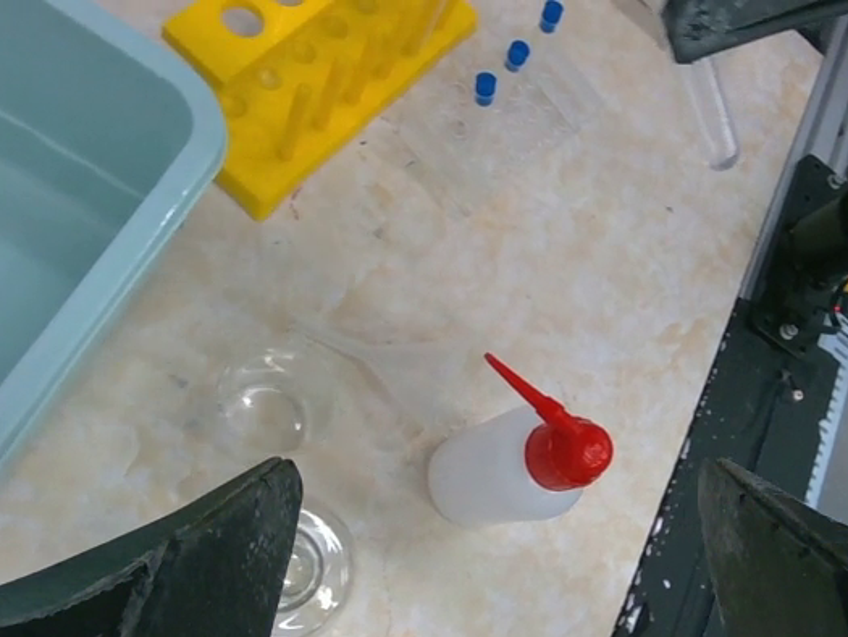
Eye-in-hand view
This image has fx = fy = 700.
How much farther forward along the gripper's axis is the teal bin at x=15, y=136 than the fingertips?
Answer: Roughly 9.6 inches ahead of the tips.
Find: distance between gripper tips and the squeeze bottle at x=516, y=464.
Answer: About 7.4 inches from the squeeze bottle at x=516, y=464.
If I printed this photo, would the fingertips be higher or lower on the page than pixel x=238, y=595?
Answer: The fingertips are higher in the photo.
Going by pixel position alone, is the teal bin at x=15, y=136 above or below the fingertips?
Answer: In the picture, the teal bin at x=15, y=136 is above the fingertips.
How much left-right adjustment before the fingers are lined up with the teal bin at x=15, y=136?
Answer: I'd say 9.7 inches to the left.
